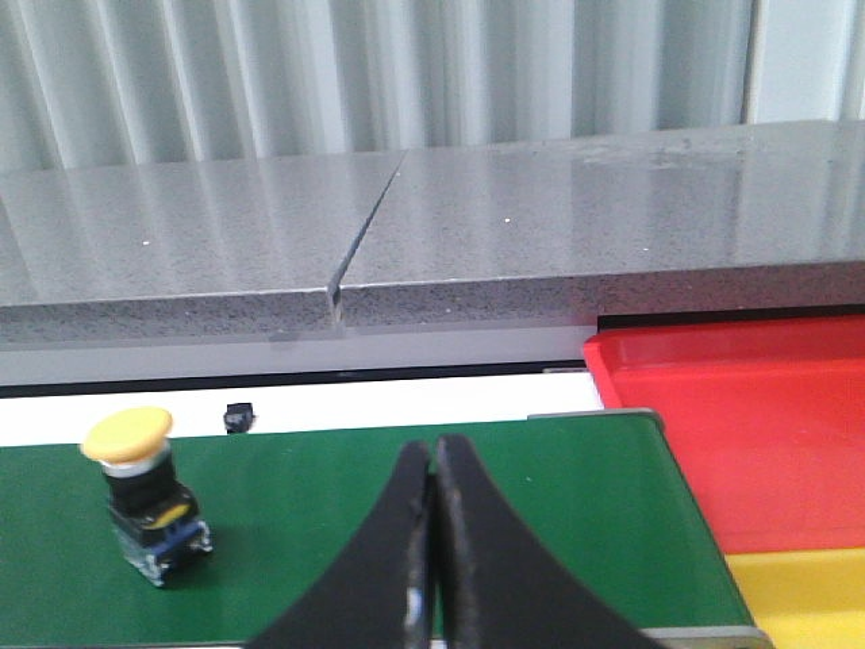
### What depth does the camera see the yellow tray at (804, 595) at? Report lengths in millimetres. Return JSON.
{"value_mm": 326}

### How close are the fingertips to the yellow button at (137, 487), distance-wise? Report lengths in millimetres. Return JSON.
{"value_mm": 209}

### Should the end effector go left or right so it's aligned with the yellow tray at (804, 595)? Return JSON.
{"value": "right"}

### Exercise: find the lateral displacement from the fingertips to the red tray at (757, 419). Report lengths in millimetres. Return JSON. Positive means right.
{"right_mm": 232}

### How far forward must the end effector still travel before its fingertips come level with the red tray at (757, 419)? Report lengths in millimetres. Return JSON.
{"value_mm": 315}

